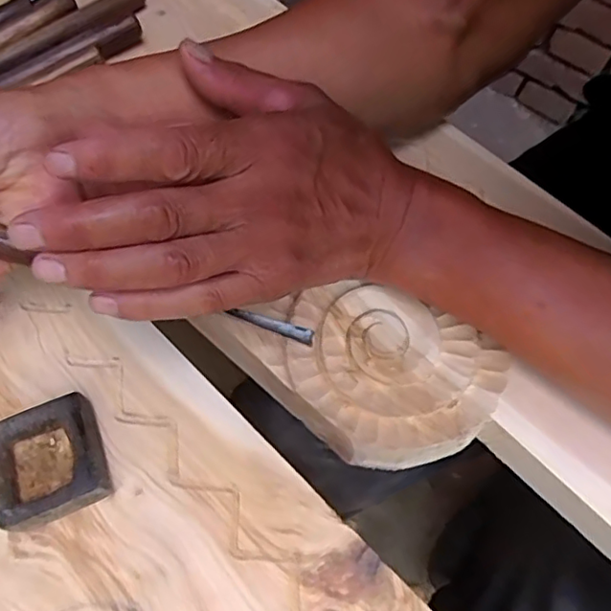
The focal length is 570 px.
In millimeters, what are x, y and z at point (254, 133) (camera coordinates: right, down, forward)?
(-22, -72, 234)

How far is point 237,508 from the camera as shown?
0.901 ft

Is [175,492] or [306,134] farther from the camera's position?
[175,492]

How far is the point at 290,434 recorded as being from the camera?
36.3 centimetres

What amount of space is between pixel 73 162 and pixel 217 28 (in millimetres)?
263

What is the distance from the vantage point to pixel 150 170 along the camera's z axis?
218mm

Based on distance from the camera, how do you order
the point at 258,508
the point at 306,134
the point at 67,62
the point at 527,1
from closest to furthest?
1. the point at 306,134
2. the point at 258,508
3. the point at 527,1
4. the point at 67,62

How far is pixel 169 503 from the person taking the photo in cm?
27.4

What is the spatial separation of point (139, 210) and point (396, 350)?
0.157 meters

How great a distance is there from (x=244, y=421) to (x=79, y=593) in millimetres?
104

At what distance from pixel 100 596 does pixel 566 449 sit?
228mm

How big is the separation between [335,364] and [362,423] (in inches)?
1.28

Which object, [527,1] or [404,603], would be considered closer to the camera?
[404,603]

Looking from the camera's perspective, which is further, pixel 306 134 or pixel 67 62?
pixel 67 62

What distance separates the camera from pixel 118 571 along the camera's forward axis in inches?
10.35

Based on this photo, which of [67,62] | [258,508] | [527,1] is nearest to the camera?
[258,508]

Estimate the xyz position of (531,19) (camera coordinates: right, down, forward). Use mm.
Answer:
(124, -159, 316)

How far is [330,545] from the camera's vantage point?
0.270m

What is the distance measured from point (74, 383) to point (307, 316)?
12.9cm

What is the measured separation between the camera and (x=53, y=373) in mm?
298

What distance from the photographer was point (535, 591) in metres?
0.436

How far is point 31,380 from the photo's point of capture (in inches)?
11.61

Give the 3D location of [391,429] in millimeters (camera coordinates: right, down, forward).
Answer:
(41, 60, 295)
